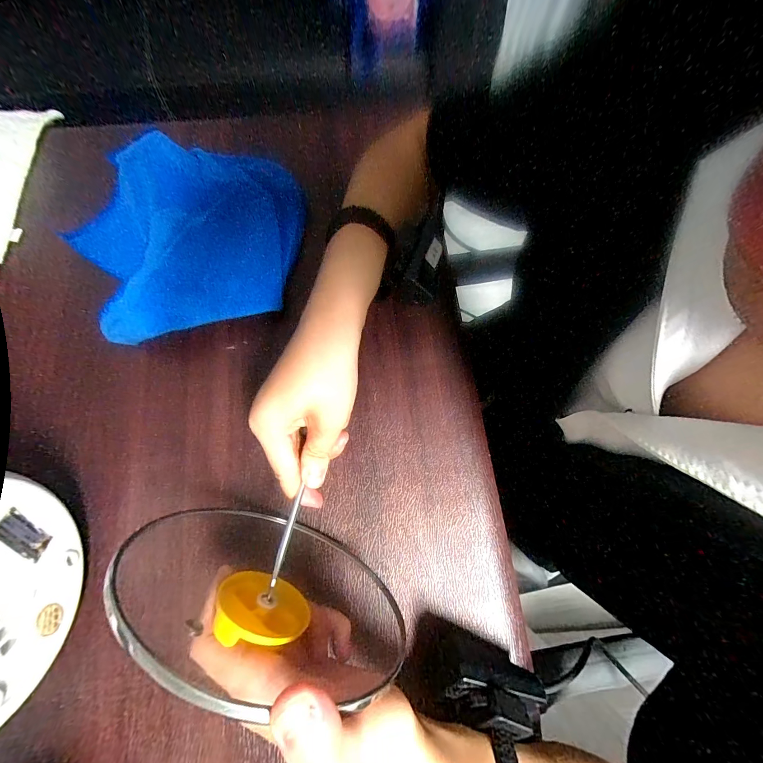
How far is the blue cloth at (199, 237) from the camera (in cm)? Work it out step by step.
Edge pixels: (62, 237), (303, 237)
Real size ≈ 24.2 cm
Apparent size = 303 - 62 = 241 px
Focal length ≈ 330 px
Distance = focal length · real size / apparent size = 330 · 24.2 / 241 = 33.1 cm
